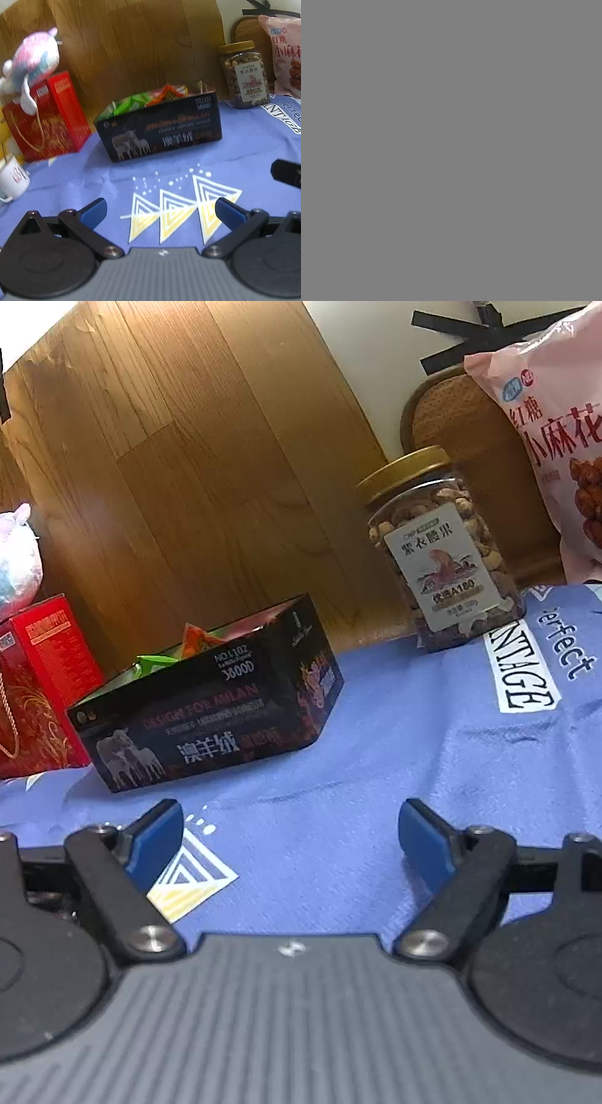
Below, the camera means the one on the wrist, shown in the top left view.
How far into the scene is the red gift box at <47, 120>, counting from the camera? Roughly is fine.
36 cm
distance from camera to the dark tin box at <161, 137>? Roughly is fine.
28 cm
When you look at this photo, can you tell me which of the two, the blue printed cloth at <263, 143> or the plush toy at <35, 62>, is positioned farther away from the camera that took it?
the plush toy
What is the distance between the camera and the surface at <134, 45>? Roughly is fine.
37 cm
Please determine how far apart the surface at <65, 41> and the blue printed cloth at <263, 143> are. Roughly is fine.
52 cm
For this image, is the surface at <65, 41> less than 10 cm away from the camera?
no
